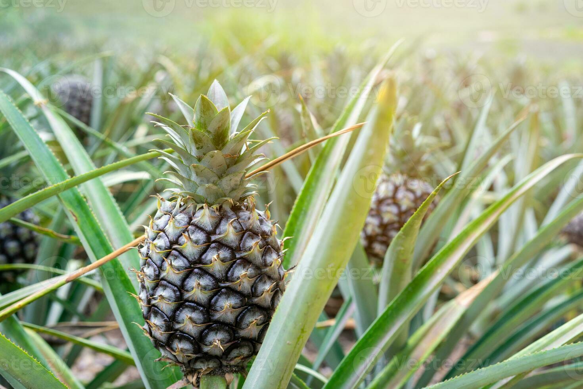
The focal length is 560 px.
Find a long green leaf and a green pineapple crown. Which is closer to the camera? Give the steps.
Long green leaf: at (323, 174), depth ≈ 53.4 cm
Green pineapple crown: at (211, 150), depth ≈ 46.0 cm
Comparison: 46.0 < 53.4
Answer: green pineapple crown
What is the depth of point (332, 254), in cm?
37.6
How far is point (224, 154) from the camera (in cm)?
45.7
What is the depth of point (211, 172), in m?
0.457
